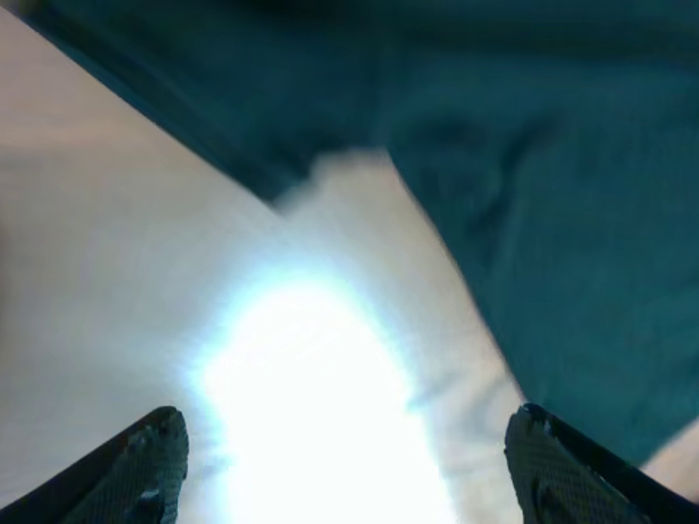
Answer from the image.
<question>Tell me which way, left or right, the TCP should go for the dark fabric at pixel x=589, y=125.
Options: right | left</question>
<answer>right</answer>
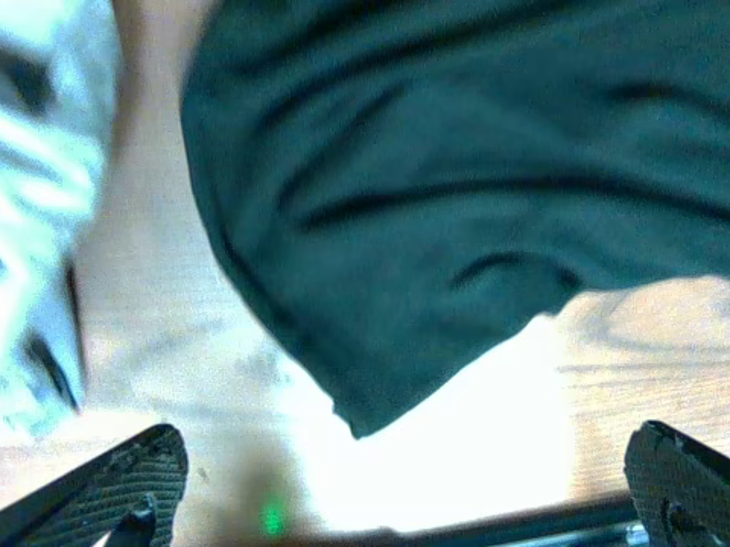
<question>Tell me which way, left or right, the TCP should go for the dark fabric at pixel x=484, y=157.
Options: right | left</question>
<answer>right</answer>
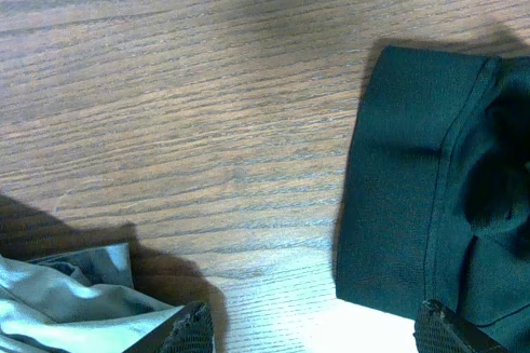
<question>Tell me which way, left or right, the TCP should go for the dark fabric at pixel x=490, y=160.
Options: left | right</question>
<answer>right</answer>
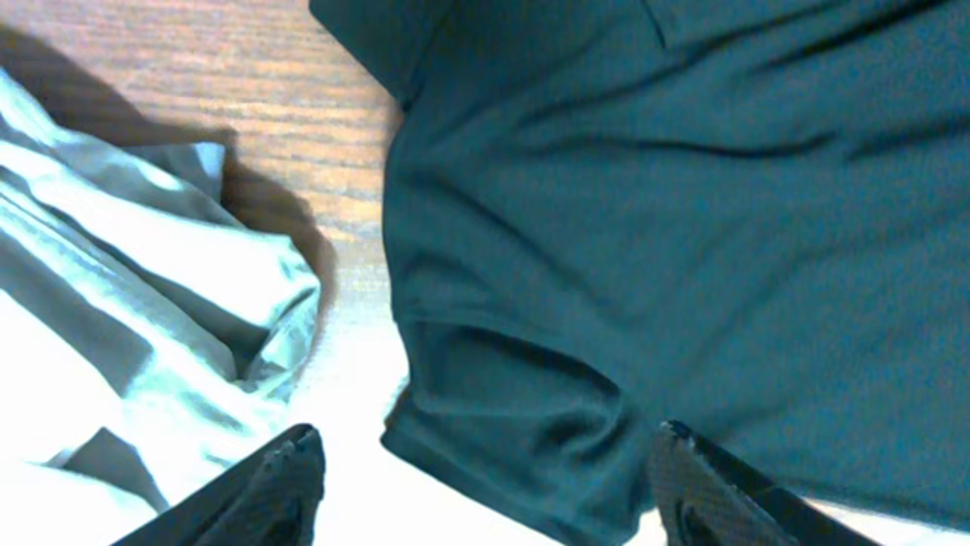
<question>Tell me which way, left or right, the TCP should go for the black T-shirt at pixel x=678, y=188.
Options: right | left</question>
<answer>right</answer>
